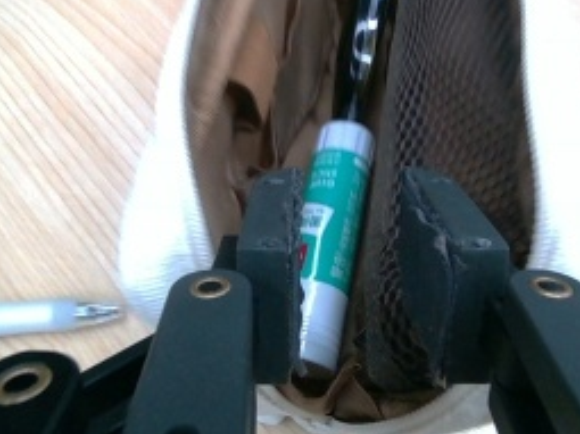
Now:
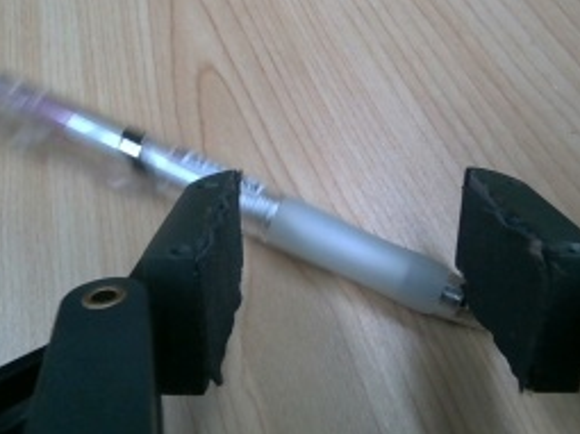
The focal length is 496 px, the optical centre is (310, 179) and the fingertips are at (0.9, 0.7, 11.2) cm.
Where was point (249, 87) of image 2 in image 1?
out of view
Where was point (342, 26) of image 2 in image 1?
[4, 155]
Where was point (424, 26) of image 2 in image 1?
[67, 138]
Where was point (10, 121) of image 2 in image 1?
out of view
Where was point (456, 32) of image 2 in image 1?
[91, 137]
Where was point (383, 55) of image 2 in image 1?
[37, 171]
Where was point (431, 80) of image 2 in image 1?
[73, 181]
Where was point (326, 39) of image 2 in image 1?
out of view
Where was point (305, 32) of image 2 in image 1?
out of view
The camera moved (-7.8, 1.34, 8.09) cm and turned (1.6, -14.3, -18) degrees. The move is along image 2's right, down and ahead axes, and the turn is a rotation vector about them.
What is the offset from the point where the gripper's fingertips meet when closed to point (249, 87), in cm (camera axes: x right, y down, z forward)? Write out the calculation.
In image 1: out of view, so can't triangulate
Estimated depth: about 14.3 cm
Right of the camera = (x - centre x) * depth / focal length = (249 - 310) * 14.3 / 496 = -1.8 cm
Down from the camera = (y - centre y) * depth / focal length = (87 - 179) * 14.3 / 496 = -2.7 cm
Offset = (right, down, depth) - fingertips = (-1.8, -2.7, 14.3) - (0.9, 0.7, 11.2) = (-2.7, -3.4, 3.1) cm
Would closing now pinch that exact spot? no
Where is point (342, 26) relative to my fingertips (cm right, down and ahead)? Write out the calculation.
In image 1: (4, 155)
Lens distortion: small
Without the rotation = (4, 155) rotated by (-1.6, 14.3, 18) degrees = (171, 105)
Shift in x = 171 - 342 = -171 px
Pixels from centre = 171 - 310 = -139 px
Depth = (focal length * move right - pixels from centre * move ahead) / shift = (496 * (-7.8) - (-139) * 8.09) / (-171) = (-3868.8 - (-1124.51)) / (-171) = -2744.29 / (-171) = 16.0 cm
Right of the camera = (x - centre x) * depth / focal length = (342 - 310) * 16.0 / 496 = 1.0 cm
Down from the camera = (y - centre y) * depth / focal length = (26 - 179) * 16.0 / 496 = -4.9 cm
Offset = (right, down, depth) - fingertips = (1.0, -4.9, 16.0) - (0.9, 0.7, 11.2) = (0.1, -5.6, 4.8) cm
Would closing now pinch that exact spot? no
